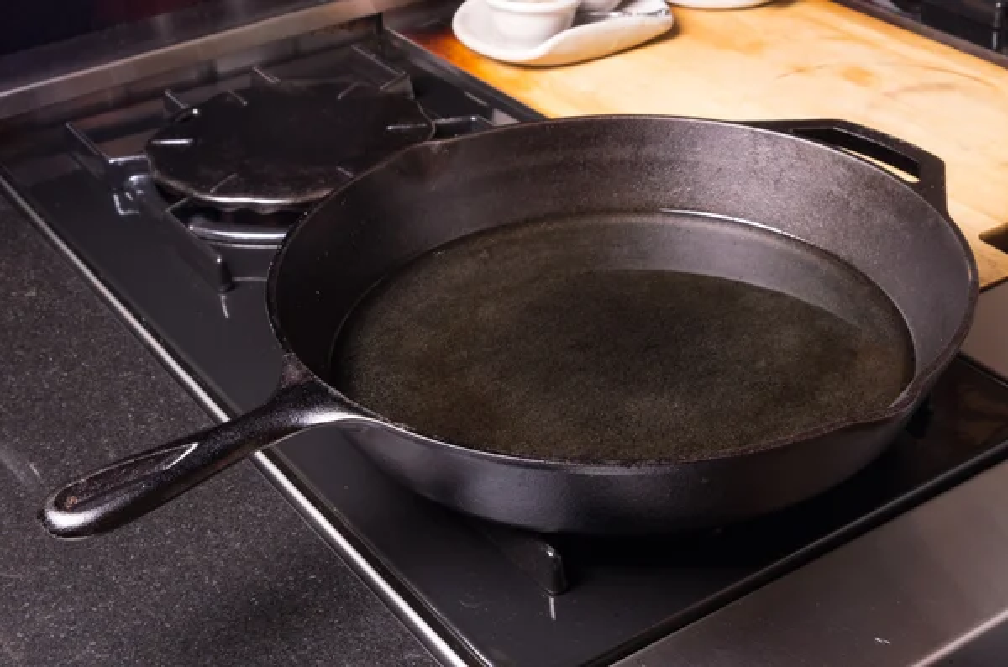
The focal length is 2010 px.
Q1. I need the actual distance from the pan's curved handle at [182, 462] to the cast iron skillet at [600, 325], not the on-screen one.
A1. 264mm

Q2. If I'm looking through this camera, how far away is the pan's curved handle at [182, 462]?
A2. 745mm

